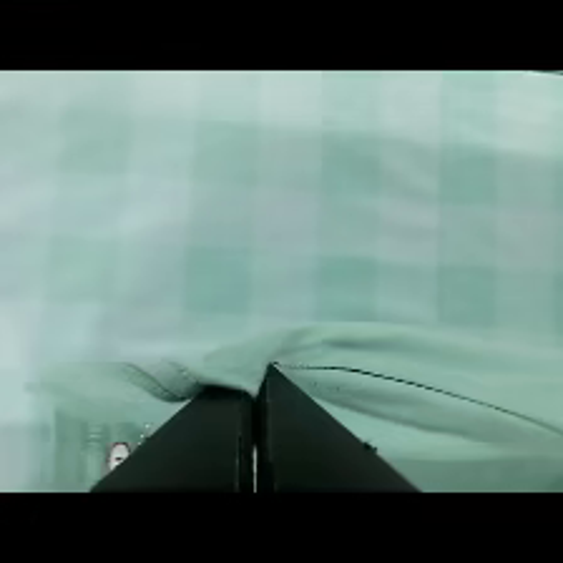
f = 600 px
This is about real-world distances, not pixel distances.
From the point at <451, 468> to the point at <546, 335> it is 10.5 centimeters.
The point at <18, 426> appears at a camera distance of 33.7 centimeters.
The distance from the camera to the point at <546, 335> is 37.7 centimeters.
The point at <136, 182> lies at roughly 35.7 centimeters from the camera.
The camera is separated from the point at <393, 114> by 38.0 centimeters.
